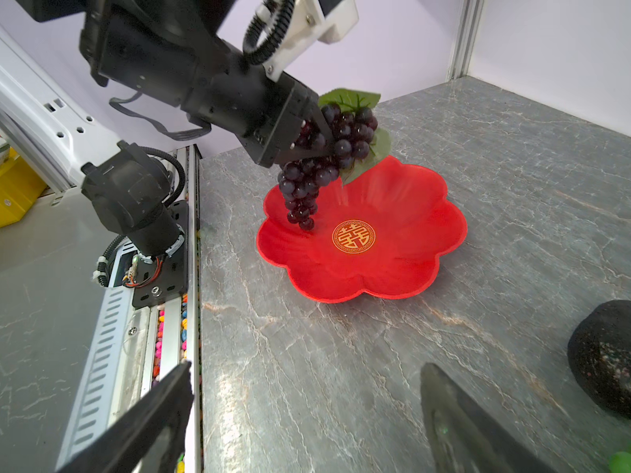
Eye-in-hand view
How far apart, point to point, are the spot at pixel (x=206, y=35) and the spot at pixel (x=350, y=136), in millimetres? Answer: 163
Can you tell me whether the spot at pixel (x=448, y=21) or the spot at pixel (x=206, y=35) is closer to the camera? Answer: spot at pixel (x=206, y=35)
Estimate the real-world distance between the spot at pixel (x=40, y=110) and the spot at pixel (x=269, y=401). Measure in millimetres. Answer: 370
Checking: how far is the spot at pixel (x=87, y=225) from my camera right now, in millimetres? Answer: 480
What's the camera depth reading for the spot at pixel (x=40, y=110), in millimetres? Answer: 264
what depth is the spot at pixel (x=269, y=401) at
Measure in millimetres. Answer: 260
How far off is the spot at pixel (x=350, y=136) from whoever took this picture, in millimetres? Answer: 275
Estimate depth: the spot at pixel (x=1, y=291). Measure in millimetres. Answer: 399
